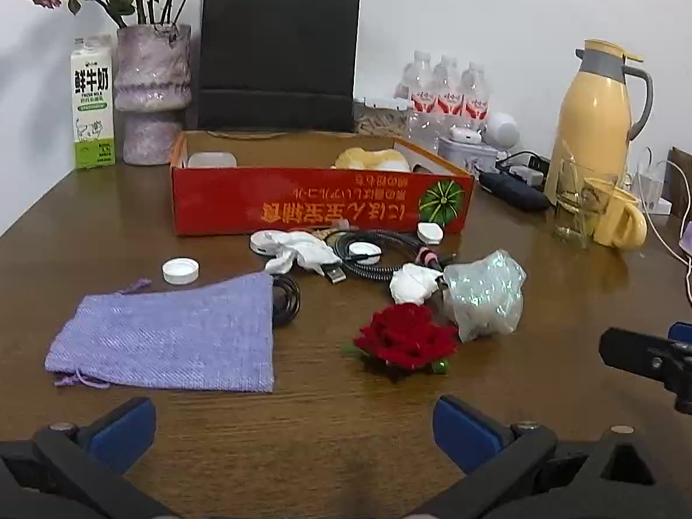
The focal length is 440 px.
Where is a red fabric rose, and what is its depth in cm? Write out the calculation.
Position in the image: (401, 334)
Edges: (373, 315), (441, 358)
Span in the image = √((441 - 373)² + (358 - 315)²) = 80 px
Physical span ≈ 5.0 cm
Distance = focal length · physical span / span in the image = 440 · 5.0 / 80 = 27.5 cm
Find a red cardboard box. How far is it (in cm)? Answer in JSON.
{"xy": [284, 184], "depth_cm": 41.5}
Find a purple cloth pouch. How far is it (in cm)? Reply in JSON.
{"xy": [209, 337], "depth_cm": 26.7}
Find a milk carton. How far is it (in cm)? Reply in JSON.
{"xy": [92, 68], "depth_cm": 59.8}
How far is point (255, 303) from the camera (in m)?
0.289
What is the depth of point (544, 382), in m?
0.262
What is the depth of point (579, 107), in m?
0.559
